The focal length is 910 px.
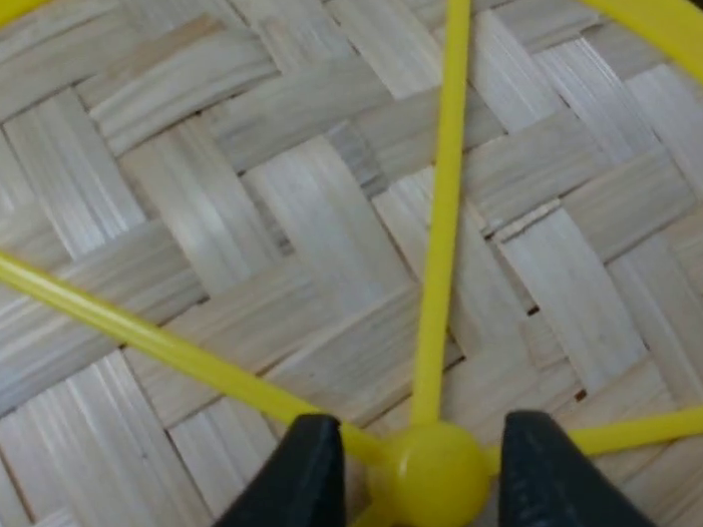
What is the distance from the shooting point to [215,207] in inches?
5.11

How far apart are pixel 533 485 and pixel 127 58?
0.087 m

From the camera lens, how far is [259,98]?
137 mm

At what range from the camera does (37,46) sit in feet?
0.460

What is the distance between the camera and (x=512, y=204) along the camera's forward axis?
13.4 centimetres

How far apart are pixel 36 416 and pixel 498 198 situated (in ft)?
0.232

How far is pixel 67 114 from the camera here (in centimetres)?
13.6

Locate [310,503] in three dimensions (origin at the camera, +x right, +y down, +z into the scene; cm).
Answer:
(-0.4, 2.4, 9.3)

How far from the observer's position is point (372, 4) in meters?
0.146

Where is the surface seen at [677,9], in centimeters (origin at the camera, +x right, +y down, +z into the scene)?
(5.6, -4.4, 15.4)

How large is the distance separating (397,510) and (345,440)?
0.44 inches

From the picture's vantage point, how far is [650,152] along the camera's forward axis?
141 mm

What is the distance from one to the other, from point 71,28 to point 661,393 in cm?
10.3

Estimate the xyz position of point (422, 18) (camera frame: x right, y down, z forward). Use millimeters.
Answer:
(11, -40, 145)

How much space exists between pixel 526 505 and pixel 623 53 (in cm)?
8.2

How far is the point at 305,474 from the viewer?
0.322 feet

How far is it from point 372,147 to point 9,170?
0.171 feet

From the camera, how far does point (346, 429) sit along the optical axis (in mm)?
119
